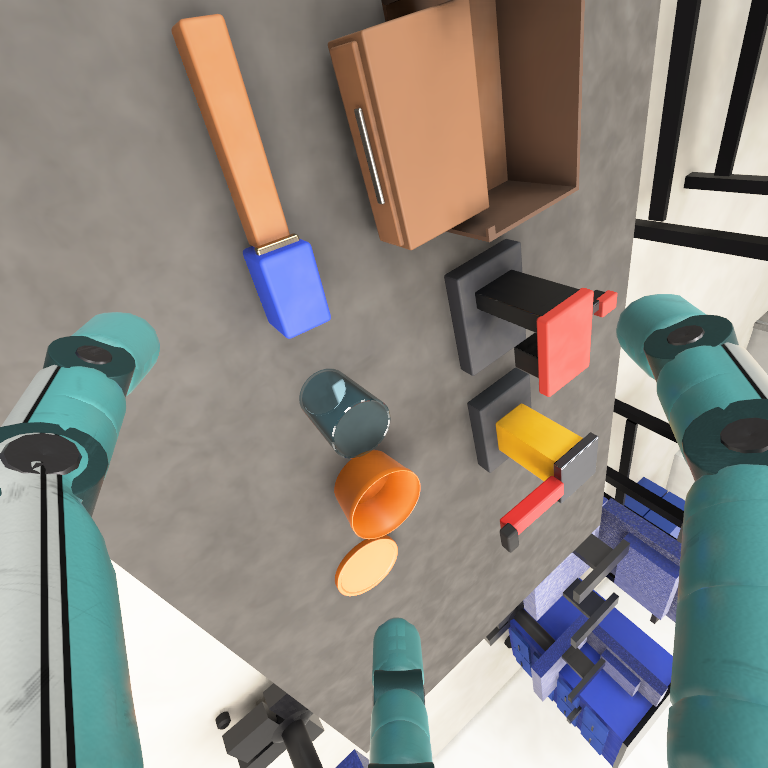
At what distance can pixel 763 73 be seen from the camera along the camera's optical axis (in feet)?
6.67

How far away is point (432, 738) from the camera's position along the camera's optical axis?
3.44m

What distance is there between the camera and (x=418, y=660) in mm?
157

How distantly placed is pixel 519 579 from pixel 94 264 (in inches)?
40.98

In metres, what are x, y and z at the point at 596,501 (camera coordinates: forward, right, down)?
(1.088, 0.539, 0.298)

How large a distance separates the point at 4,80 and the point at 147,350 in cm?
25.4

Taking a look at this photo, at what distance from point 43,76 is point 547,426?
0.59m

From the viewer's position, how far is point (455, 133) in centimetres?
34.6

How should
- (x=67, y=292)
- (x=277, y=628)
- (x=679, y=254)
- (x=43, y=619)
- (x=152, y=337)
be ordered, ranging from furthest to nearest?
(x=679, y=254), (x=277, y=628), (x=67, y=292), (x=152, y=337), (x=43, y=619)

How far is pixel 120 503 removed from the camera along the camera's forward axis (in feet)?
1.26

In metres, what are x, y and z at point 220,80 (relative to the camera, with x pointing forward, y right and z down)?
(0.273, -0.104, -0.193)

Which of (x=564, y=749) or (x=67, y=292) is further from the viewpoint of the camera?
(x=564, y=749)

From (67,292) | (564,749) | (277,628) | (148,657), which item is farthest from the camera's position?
(564,749)

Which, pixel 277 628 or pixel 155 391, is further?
pixel 277 628

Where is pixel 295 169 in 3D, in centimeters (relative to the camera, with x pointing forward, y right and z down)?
(34.7, -7.2, -17.4)

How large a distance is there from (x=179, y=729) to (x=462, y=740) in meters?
3.08

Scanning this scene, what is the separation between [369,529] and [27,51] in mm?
503

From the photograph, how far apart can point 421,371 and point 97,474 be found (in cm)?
46.9

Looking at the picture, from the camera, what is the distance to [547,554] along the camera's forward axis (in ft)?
3.45

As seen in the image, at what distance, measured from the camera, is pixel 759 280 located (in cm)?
321.5

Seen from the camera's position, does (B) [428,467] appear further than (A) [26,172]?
Yes

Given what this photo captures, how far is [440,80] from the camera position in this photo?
32.0cm

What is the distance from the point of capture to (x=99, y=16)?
0.823 feet
